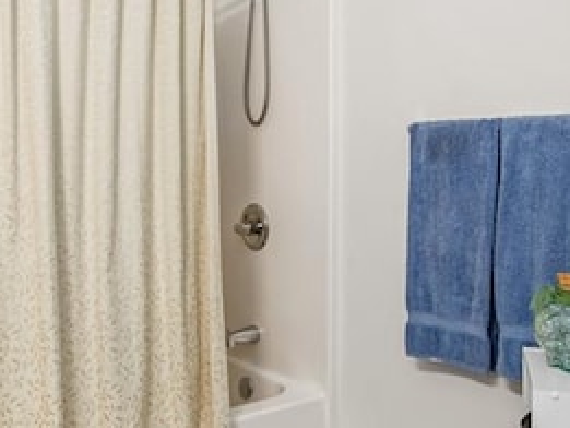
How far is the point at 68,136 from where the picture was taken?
1.71 m

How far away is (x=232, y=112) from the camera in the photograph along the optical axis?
2573 mm

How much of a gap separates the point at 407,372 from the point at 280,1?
1284 millimetres

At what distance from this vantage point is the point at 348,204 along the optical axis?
2.16 meters

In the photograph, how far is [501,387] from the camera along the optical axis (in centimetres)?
176

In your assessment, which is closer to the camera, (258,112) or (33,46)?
(33,46)

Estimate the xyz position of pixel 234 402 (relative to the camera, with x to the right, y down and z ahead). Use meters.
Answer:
(-0.19, 0.69, 2.54)

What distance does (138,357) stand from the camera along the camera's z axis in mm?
1811

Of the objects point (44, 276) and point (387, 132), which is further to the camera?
point (387, 132)

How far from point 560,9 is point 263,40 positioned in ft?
3.57

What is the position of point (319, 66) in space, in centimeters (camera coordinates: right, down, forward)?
(11, -47, 221)

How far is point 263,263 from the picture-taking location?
2460mm

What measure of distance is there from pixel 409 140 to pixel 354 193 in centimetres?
27

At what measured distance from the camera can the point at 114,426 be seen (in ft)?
5.75

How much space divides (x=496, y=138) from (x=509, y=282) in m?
0.35

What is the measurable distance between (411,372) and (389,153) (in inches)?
24.7

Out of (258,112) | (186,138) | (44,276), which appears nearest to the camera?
(44,276)

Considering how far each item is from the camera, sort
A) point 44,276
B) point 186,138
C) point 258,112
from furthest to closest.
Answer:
point 258,112 → point 186,138 → point 44,276

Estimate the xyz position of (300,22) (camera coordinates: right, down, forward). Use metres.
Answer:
(0.05, -0.63, 2.28)

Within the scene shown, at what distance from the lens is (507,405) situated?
1.75 m

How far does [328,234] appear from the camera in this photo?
2192mm

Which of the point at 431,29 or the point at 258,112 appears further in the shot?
the point at 258,112

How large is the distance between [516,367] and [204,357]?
82cm
